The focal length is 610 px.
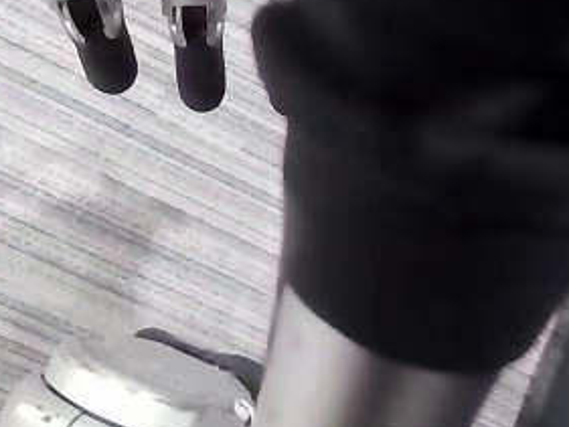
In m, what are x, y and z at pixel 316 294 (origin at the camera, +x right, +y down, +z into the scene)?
(0.004, 0.009, 0.069)

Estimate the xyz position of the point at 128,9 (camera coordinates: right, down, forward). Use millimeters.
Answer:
(-142, -185, 561)

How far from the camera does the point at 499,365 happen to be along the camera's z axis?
0.242 feet

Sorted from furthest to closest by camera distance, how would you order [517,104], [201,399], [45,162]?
1. [45,162]
2. [201,399]
3. [517,104]

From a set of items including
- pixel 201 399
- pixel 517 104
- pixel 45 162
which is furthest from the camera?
pixel 45 162

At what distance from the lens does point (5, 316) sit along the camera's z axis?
50.5 centimetres

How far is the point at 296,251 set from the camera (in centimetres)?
7.2

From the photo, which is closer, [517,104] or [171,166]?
[517,104]

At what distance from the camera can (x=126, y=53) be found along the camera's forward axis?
178 millimetres

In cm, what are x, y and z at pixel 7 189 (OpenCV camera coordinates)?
(-23.8, -2.1, 52.0)

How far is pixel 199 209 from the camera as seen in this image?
54.5 cm

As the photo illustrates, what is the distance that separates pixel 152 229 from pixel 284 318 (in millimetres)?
475

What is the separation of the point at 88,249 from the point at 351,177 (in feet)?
1.629

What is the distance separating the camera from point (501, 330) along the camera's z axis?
6.8cm

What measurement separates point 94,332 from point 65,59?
0.242 m

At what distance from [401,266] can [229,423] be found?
196 millimetres

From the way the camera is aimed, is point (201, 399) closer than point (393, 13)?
No

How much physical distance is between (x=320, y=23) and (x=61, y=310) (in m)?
0.503

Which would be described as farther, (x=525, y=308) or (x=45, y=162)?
(x=45, y=162)

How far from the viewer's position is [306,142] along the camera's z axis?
2.57 inches

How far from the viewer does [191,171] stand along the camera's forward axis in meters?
0.549

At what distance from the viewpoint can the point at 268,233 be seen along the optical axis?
0.552m
